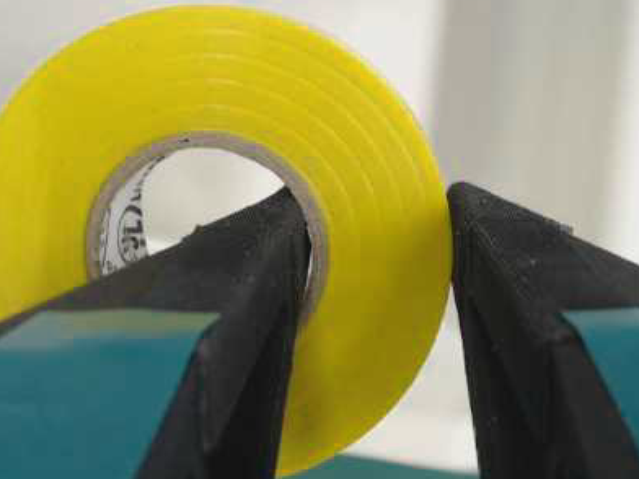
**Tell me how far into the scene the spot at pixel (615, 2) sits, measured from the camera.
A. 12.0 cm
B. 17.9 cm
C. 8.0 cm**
B

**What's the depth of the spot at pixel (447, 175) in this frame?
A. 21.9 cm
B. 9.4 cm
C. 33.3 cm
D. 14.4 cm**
A

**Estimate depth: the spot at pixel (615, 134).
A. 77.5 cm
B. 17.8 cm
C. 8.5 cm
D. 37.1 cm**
B

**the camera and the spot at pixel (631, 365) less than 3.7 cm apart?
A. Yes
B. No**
B

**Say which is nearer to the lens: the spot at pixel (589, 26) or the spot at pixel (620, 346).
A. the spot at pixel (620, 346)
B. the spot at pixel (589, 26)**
A

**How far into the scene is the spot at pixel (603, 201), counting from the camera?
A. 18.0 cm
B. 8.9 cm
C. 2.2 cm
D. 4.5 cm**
A

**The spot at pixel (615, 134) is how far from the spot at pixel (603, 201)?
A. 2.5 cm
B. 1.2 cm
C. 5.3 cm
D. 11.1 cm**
B

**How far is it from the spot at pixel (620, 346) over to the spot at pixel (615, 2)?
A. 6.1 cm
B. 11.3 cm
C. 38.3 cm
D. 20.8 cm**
B

